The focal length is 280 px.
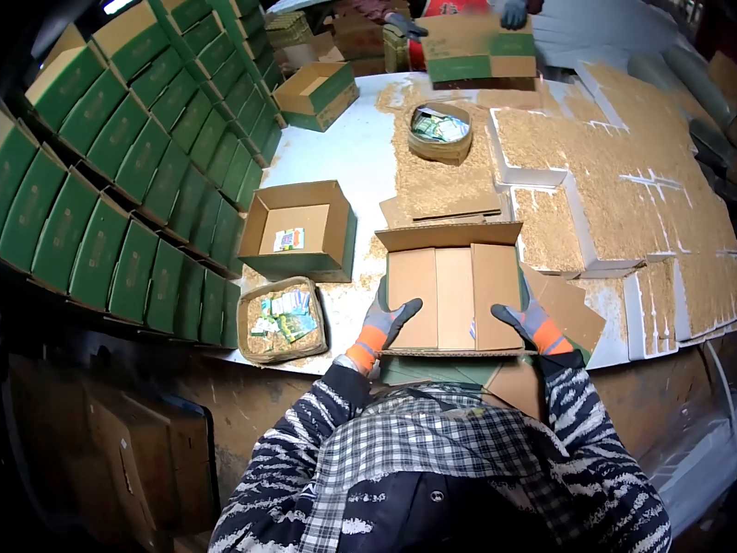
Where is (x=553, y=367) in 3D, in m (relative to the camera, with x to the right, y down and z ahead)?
(0.297, 0.150, 0.370)

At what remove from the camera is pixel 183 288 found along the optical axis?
549mm

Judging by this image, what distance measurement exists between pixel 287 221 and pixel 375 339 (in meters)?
0.453

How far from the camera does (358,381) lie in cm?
43.7

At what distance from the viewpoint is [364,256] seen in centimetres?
76.3

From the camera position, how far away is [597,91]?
0.660 m

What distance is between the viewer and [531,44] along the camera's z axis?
0.626m

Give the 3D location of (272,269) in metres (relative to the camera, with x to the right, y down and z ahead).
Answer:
(-0.244, -0.016, 0.693)

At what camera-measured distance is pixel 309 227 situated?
729mm

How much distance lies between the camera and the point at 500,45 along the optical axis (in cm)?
66.4

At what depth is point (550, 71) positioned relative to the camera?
1279 mm

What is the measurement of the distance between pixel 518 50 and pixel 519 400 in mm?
1098

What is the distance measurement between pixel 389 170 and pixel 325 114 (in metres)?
0.352

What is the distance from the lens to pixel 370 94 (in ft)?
3.195

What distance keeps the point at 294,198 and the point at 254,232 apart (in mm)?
156

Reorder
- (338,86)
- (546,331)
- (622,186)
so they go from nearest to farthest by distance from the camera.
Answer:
(546,331) < (622,186) < (338,86)

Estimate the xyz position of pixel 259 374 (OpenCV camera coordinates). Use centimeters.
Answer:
(-63.6, 56.6, 148.4)

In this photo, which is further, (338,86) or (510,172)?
(338,86)

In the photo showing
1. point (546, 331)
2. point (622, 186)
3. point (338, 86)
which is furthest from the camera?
point (338, 86)

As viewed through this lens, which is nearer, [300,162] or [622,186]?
[622,186]

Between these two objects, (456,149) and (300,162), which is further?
(300,162)

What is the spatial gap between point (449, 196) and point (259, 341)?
0.631 metres

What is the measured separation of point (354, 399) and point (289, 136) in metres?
0.981
